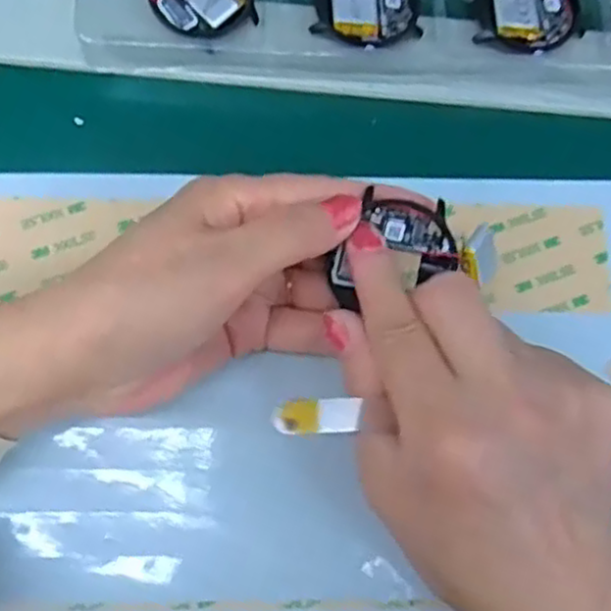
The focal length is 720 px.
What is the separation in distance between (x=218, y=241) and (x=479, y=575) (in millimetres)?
122

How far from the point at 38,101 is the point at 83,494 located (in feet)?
0.56

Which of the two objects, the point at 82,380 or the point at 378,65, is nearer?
the point at 82,380

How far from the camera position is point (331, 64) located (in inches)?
11.97

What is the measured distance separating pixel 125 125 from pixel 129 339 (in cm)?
14.9

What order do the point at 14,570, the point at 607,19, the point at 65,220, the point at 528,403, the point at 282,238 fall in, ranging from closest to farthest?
1. the point at 528,403
2. the point at 282,238
3. the point at 14,570
4. the point at 65,220
5. the point at 607,19

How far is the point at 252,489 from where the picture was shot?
0.929ft

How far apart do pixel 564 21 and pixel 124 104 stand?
0.20 metres

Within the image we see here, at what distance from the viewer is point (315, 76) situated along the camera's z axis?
0.30 m

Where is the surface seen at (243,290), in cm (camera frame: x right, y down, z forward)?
(-1.9, -0.5, 22.2)

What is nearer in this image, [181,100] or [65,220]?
[65,220]

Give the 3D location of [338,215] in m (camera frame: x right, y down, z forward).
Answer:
(0.011, -0.030, 0.238)

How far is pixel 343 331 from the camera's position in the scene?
23.2 cm

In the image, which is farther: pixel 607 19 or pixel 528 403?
pixel 607 19

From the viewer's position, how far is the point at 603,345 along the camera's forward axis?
0.29 metres

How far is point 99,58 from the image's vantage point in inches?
11.45

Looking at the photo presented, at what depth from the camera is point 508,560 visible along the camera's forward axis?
0.21 metres

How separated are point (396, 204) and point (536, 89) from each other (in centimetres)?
10.8

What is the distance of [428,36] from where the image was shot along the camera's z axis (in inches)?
12.05

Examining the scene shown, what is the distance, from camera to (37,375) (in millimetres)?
218

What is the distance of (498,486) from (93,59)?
8.85 inches

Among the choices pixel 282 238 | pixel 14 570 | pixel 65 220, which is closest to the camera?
pixel 282 238

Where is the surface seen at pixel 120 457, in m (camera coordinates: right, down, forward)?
(-0.070, 0.057, 0.272)
